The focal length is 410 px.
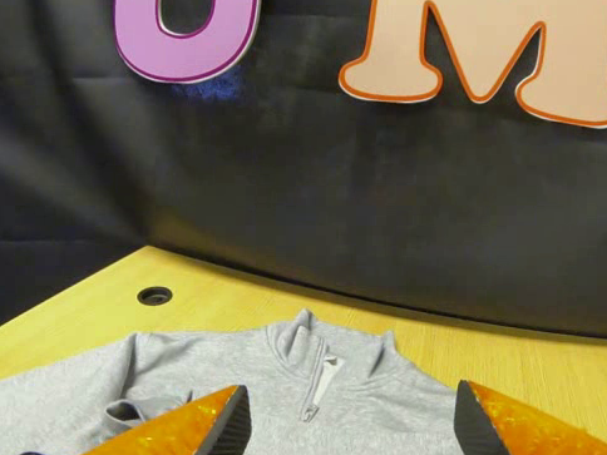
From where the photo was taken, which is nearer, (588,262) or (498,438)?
(498,438)

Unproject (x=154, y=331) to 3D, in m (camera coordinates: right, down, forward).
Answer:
(-0.209, 0.161, 0.516)

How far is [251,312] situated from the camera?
58.0 centimetres

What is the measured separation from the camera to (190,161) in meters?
0.590

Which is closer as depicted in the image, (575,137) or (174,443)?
(174,443)

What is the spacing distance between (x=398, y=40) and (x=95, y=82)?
1.486 feet

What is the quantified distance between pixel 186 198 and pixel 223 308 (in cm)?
20.4

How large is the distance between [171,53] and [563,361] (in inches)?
29.35

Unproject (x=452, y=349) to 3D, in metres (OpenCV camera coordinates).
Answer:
(0.200, 0.192, 0.504)

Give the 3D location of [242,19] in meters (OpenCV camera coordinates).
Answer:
(-0.087, -0.302, 0.454)

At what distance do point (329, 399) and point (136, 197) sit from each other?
18.90 inches

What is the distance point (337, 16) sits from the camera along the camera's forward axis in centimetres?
43.3

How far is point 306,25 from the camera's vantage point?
1.476 feet

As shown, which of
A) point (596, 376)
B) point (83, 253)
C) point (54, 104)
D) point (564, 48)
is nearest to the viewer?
point (564, 48)

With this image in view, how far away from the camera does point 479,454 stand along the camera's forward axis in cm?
10.3

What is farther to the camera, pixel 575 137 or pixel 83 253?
pixel 83 253

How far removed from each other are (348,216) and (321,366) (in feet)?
0.759

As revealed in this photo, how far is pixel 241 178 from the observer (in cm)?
58.1

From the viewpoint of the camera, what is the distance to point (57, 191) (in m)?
0.626

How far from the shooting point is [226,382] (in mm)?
427

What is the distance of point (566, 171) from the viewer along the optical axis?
0.422 metres

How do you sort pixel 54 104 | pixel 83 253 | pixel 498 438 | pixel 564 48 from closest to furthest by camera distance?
pixel 498 438, pixel 564 48, pixel 54 104, pixel 83 253

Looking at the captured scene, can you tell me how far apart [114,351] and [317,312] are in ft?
0.983
